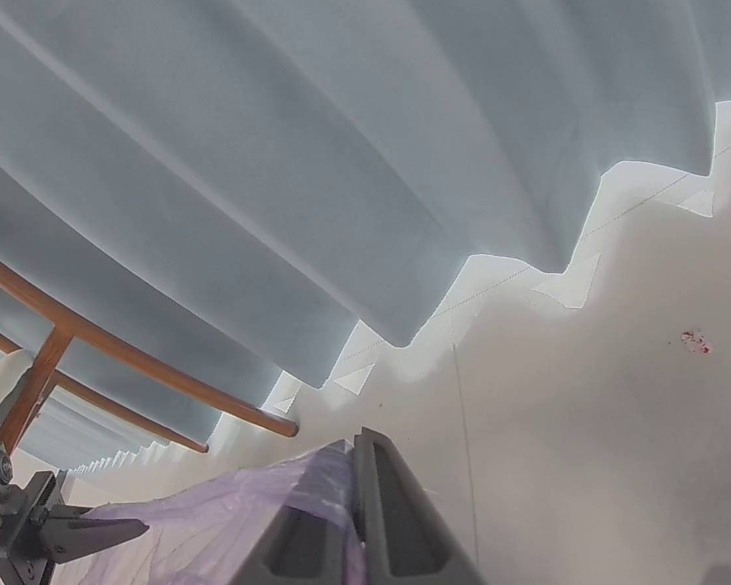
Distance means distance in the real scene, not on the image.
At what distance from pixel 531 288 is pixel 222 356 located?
50.8cm

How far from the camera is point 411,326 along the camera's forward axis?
0.43m

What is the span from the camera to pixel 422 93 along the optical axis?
25.4 centimetres

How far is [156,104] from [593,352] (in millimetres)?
473

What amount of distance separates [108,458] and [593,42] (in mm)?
2080

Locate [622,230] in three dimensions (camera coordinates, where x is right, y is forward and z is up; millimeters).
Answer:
(291, 325, 66)

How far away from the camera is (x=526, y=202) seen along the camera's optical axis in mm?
297

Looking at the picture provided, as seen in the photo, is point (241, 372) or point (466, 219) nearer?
point (466, 219)

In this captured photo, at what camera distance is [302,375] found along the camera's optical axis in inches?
20.55

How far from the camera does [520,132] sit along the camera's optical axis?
0.27 m

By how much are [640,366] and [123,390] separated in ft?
2.75

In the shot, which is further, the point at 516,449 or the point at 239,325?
the point at 239,325

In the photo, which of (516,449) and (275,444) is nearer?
(516,449)

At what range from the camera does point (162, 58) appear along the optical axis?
0.24m

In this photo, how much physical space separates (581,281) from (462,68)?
0.833 ft

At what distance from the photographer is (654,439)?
213 mm

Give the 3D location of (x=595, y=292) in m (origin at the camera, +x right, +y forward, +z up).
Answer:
(0.241, 0.316, -0.003)

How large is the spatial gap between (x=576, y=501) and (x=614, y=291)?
8.00 inches

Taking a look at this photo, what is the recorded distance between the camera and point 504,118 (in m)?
0.26

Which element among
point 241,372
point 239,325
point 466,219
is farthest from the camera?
point 241,372

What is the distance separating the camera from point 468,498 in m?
0.31

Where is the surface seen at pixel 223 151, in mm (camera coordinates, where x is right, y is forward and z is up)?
(-134, 288, 131)

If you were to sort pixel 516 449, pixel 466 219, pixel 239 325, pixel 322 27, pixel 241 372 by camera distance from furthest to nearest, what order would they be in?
pixel 241 372
pixel 239 325
pixel 466 219
pixel 516 449
pixel 322 27
